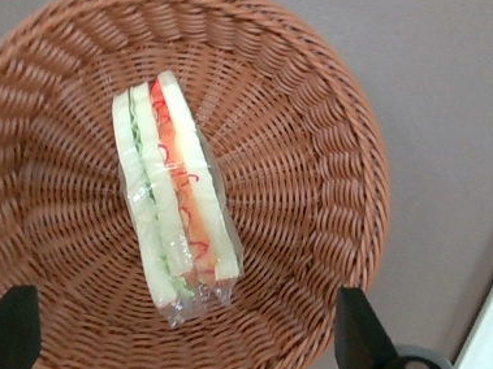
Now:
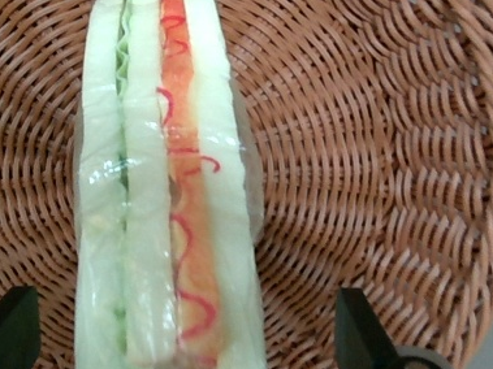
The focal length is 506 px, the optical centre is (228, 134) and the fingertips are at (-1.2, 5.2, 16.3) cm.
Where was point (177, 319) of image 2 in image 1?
[190, 252]
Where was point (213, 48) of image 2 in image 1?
[184, 116]
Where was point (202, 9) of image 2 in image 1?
[173, 95]
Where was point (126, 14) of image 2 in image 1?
[132, 106]
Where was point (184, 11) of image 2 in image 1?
[163, 97]
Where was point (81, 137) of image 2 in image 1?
[124, 179]
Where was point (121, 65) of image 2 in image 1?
[136, 136]
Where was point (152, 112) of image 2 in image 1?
[158, 158]
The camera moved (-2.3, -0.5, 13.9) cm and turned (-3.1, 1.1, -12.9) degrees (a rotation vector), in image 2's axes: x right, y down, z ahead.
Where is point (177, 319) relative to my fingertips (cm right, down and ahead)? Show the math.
Same point in image 1: (190, 252)
Lens distortion: small
Without the rotation = (190, 252) rotated by (3.1, -1.1, 12.9) degrees = (159, 212)
Parallax in y = 212 - 319 = -107 px
Pixels from centre = 212 - 134 = 78 px
Depth = (focal length * move down - pixels from centre * move ahead) / parallax = (506 * (-0.5) - 78 * 13.9) / (-107) = (-253 - 1084.2) / (-107) = -1337.2 / (-107) = 12.5 cm
Right of the camera = (x - centre x) * depth / focal length = (177 - 228) * 12.5 / 506 = -1.3 cm
Down from the camera = (y - centre y) * depth / focal length = (319 - 134) * 12.5 / 506 = 4.6 cm
From the fingertips = (right, down, depth) - fingertips = (-1.3, 4.6, 12.5) - (-1.2, 5.2, 16.3) = (-0.1, -0.6, -3.8) cm
If I closed now, would that point be between the fingertips? maybe
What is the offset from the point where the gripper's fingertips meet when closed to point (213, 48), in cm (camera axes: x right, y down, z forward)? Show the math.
Same point in image 1: (184, 116)
Lens distortion: small
Without the rotation = (184, 116) rotated by (3.1, -1.1, 12.9) degrees = (182, 78)
Parallax in x = 182 - 213 = -31 px
Pixels from centre = 182 - 228 = -46 px
Depth = (focal length * move right - pixels from centre * move ahead) / parallax = (506 * (-2.3) - (-46) * 13.9) / (-31) = (-1163.8 - (-639.4)) / (-31) = -524.4 / (-31) = 16.9 cm
Right of the camera = (x - centre x) * depth / focal length = (213 - 228) * 16.9 / 506 = -0.5 cm
Down from the camera = (y - centre y) * depth / focal length = (48 - 134) * 16.9 / 506 = -2.9 cm
From the fingertips = (right, down, depth) - fingertips = (-0.5, -2.9, 16.9) - (-1.2, 5.2, 16.3) = (0.7, -8.1, 0.6) cm
If I closed now, would that point be between the fingertips? no
